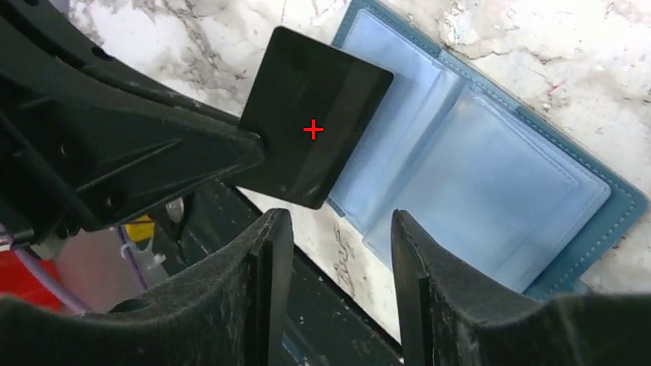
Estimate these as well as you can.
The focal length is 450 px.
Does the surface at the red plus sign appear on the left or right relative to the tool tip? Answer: left
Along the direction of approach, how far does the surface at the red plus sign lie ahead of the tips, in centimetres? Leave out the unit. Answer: 6.1
